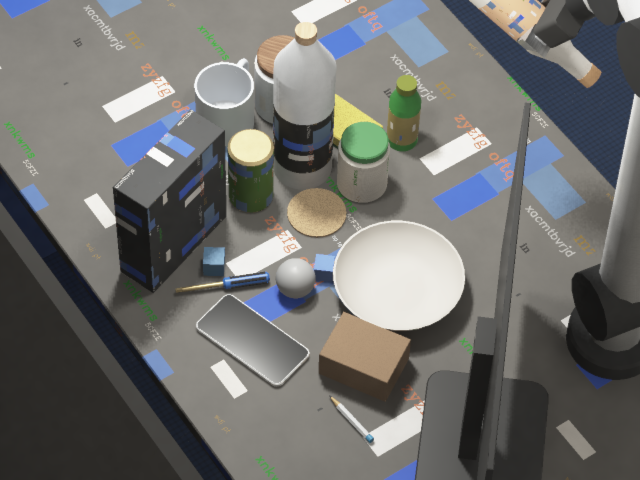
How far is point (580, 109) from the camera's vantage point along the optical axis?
14.614ft

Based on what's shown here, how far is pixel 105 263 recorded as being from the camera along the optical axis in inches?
125.65

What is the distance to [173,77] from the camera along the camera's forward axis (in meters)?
3.39

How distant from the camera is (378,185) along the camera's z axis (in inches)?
127.31

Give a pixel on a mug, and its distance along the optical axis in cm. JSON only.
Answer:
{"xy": [226, 96], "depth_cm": 335.3}

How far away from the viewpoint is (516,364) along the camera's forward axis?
3110mm

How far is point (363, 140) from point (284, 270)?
8.90 inches

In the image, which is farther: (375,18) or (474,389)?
(375,18)

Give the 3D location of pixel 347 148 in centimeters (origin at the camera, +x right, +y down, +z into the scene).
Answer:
(3.9, -13.1, 318.2)

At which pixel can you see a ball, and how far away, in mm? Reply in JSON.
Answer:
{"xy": [295, 278], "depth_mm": 3122}

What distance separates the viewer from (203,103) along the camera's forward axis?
3251 millimetres

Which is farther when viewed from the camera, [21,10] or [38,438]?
[21,10]

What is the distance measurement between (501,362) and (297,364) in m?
0.54

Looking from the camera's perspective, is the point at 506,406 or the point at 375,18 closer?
the point at 506,406

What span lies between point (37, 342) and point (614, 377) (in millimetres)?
842

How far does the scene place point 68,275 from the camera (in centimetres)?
419.8

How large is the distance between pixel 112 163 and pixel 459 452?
703 millimetres

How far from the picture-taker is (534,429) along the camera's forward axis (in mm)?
3039

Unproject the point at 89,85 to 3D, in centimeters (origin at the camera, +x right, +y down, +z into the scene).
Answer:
(-35.1, -23.5, 337.7)
